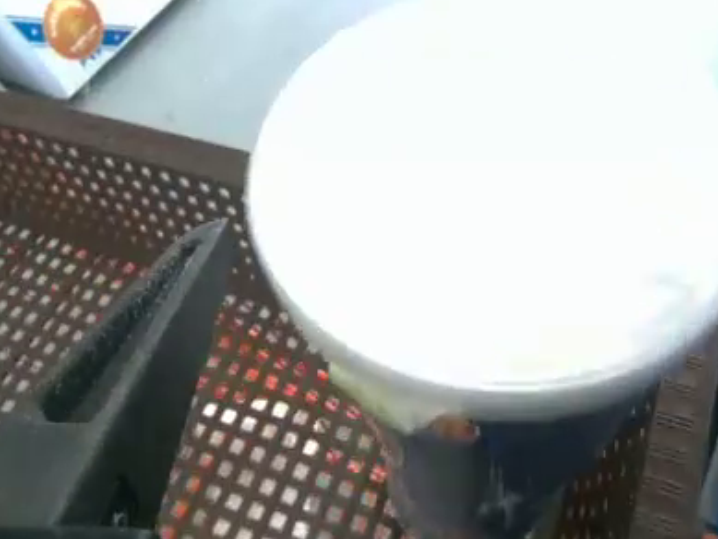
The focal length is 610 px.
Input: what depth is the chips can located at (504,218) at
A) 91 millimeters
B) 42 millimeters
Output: A)
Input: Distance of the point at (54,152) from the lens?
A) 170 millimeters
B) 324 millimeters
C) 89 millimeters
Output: B)
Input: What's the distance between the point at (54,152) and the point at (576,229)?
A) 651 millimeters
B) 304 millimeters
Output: B)
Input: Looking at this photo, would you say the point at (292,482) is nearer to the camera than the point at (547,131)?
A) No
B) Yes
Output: A)
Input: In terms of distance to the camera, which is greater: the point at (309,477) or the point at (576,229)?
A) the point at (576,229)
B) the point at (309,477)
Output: B)
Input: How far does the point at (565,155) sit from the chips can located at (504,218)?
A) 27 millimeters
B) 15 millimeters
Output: B)
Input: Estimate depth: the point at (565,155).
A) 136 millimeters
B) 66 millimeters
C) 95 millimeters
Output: C)
